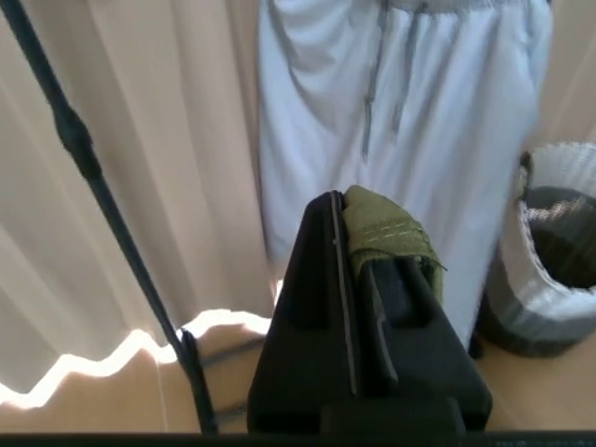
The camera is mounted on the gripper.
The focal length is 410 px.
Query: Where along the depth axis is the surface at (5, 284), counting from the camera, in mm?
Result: 898 mm
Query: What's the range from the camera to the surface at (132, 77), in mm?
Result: 706 mm
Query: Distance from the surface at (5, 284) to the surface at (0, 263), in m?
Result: 0.094 m
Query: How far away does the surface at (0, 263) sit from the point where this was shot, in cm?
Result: 83.0 cm
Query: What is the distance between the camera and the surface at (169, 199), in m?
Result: 0.911 m
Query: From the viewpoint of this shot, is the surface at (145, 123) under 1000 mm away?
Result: yes
